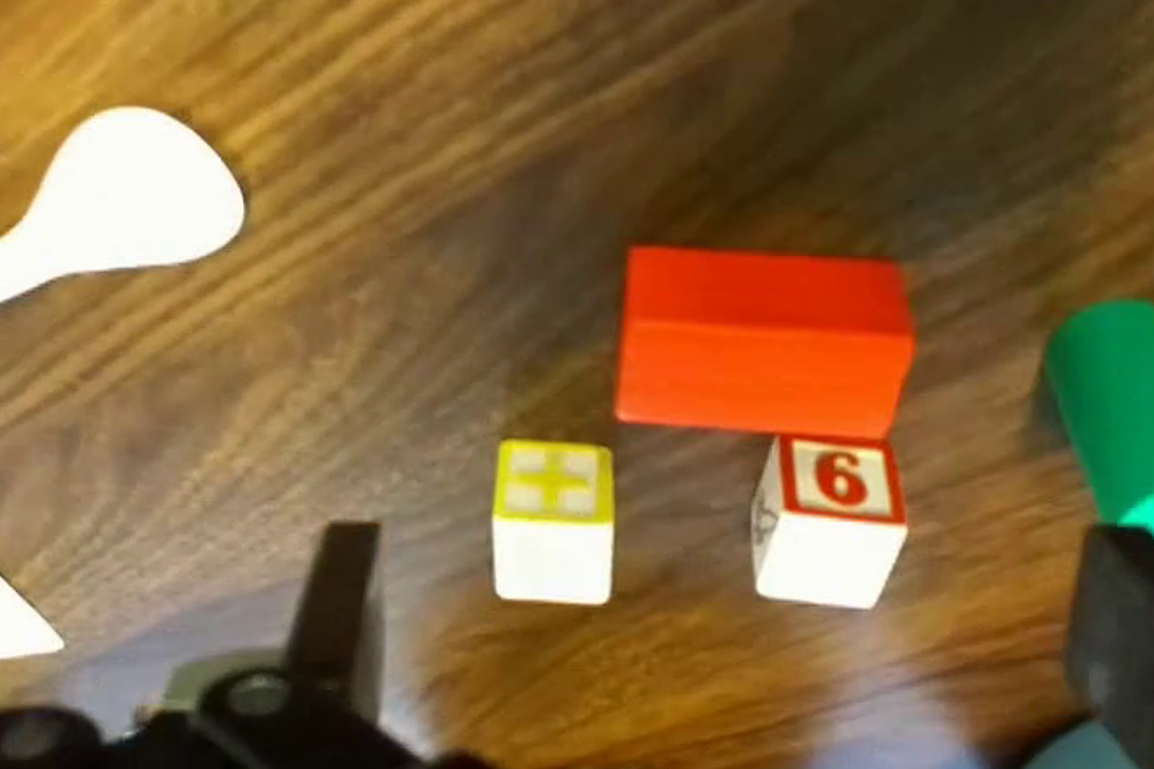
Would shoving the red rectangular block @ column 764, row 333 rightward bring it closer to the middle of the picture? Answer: no
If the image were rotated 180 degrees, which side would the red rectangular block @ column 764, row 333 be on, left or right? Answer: left
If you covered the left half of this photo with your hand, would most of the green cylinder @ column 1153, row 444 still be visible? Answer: yes
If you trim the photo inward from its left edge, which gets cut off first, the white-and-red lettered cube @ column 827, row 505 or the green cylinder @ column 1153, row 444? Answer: the white-and-red lettered cube
